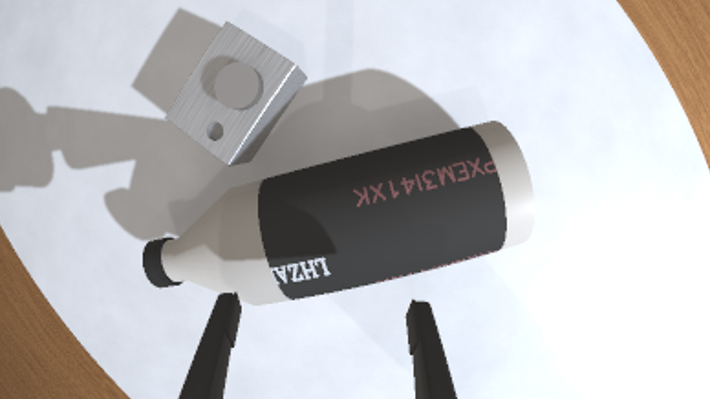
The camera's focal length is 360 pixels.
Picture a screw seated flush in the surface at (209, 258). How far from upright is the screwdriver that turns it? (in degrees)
Approx. 27°
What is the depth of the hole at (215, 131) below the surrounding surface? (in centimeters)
Approx. 0.6 cm
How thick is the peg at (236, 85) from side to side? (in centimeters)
Approx. 2.4 cm
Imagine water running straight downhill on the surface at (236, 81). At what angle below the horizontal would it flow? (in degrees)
Approx. 0°
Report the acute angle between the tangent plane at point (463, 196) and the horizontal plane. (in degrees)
Approx. 10°
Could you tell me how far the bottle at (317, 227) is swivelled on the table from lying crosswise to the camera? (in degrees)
Approx. 14°
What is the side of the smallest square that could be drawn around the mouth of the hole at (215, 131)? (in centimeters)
Approx. 1.0 cm
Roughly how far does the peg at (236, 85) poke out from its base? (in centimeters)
Approx. 0.9 cm
